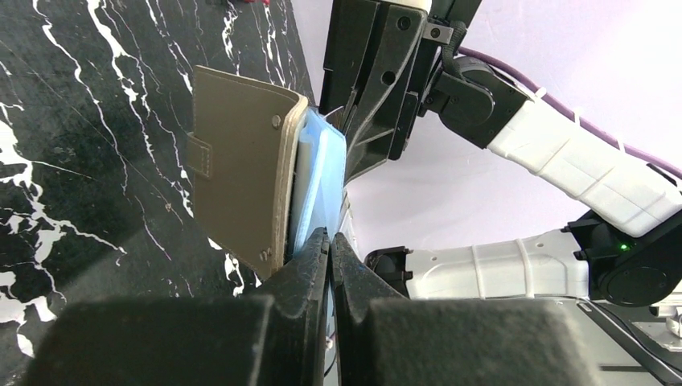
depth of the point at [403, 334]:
3.1 cm
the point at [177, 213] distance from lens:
26.5 cm
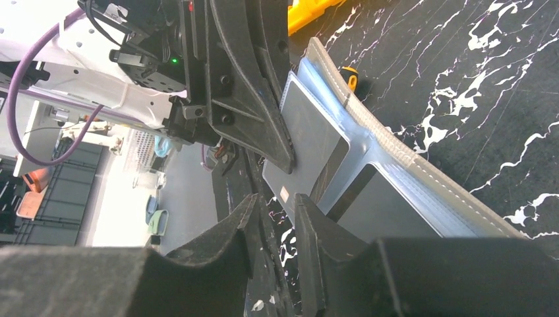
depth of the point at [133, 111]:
50.6 cm
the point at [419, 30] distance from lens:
28.7 cm
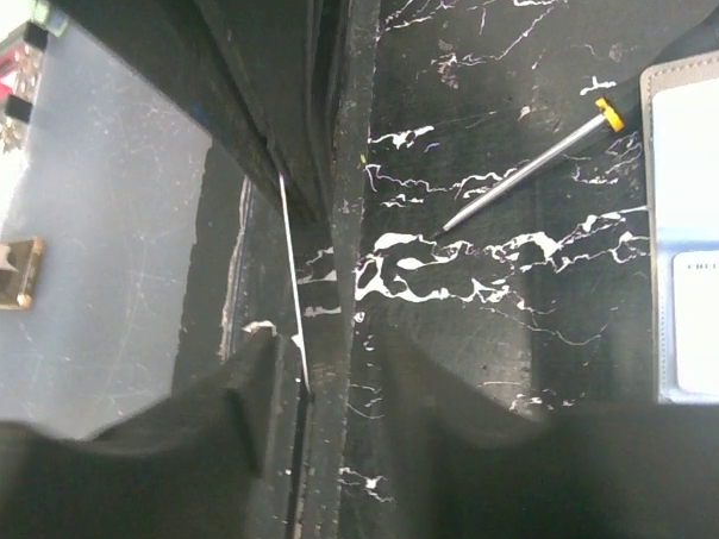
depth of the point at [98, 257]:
47.4 cm
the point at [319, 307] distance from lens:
32.0 cm
